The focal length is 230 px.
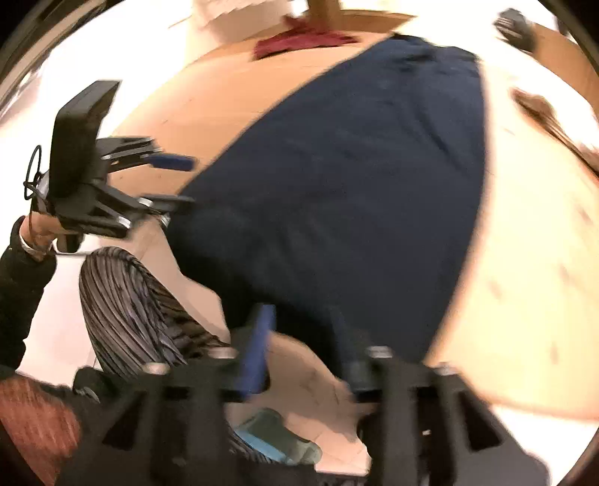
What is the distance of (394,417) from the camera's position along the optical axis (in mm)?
42

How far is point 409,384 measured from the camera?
0.055 meters

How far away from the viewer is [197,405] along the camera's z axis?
0.151 feet

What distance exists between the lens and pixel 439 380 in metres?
0.055

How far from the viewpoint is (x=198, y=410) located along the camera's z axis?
1.73 inches

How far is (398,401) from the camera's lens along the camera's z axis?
0.048 meters
